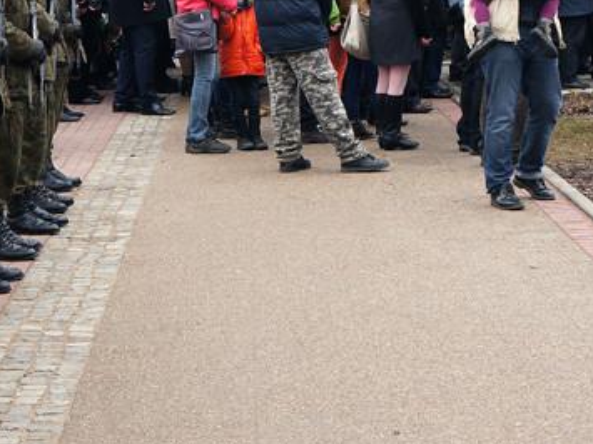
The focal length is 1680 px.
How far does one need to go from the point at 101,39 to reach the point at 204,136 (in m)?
5.57

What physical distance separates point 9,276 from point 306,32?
399cm

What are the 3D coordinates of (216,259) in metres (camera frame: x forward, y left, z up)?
(9.86, 0.47, -0.22)

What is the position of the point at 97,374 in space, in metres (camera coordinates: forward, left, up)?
(7.38, 0.87, -0.67)

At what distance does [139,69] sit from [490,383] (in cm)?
1034

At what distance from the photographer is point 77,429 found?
21.5 ft

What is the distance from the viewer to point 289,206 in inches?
454

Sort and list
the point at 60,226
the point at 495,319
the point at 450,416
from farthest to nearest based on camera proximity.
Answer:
the point at 60,226
the point at 495,319
the point at 450,416

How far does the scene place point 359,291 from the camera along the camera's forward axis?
892cm

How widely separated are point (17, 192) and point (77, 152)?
4044mm

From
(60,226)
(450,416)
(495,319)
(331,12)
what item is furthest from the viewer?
(331,12)

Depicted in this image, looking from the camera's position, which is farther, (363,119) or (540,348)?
(363,119)

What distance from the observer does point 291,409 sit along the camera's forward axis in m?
6.76

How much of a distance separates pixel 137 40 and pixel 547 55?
649 centimetres

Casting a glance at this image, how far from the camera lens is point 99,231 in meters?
10.9

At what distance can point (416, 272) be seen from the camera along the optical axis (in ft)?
30.7

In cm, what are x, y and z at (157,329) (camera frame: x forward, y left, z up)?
(819, 67, -52)

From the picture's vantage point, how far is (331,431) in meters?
6.46

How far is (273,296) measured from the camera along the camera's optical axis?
348 inches

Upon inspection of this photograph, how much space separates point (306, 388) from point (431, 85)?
10.7 m

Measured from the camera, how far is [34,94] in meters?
10.0

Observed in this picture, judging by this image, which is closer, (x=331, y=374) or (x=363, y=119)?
(x=331, y=374)

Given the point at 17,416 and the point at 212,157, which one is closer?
the point at 17,416
